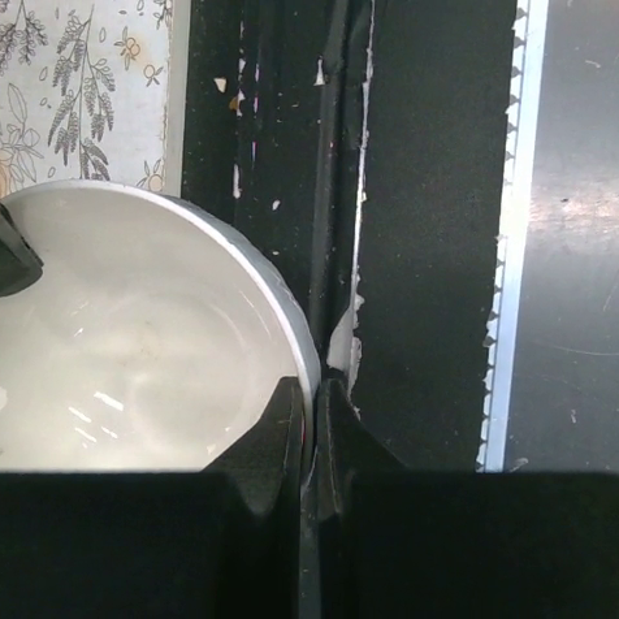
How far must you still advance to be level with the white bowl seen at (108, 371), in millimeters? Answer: 26mm from the fingertips.
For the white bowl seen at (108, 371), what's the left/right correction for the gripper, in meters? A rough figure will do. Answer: 0.07m left to line up with the white bowl seen at (108, 371).
